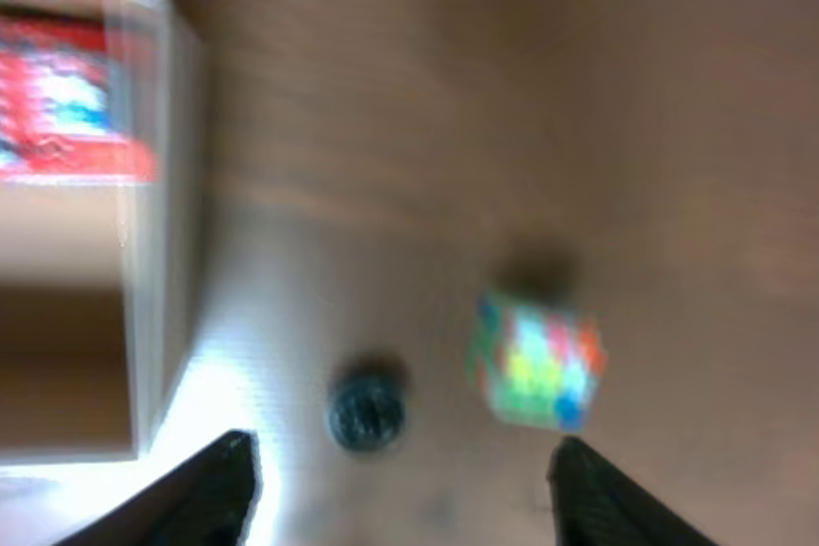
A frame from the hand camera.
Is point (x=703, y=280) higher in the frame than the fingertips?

yes

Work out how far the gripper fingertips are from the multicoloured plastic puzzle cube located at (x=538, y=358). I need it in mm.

213 mm

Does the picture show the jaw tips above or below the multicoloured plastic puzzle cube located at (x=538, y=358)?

below

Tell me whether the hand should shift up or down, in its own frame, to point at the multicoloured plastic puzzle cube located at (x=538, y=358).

down

